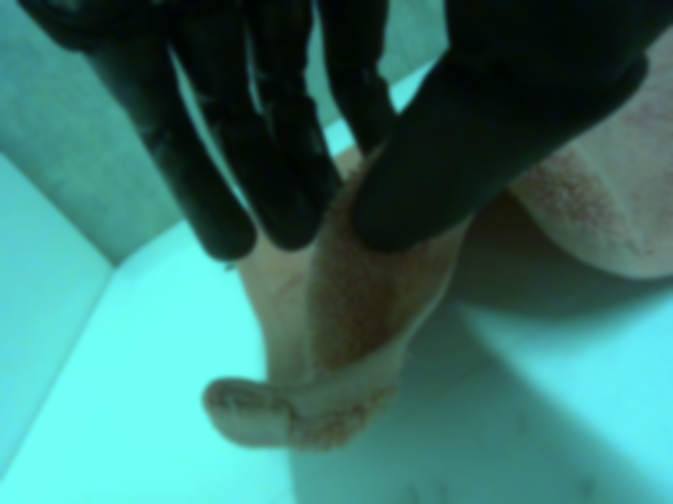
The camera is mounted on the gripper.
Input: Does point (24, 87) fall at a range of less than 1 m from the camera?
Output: yep
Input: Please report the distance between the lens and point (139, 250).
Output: About 0.63 m from the camera.
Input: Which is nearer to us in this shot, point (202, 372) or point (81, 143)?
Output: Pretty sure it's point (202, 372).
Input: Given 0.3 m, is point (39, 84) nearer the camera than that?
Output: nope
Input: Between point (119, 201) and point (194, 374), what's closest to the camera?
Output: Point (194, 374) is the nearer one.
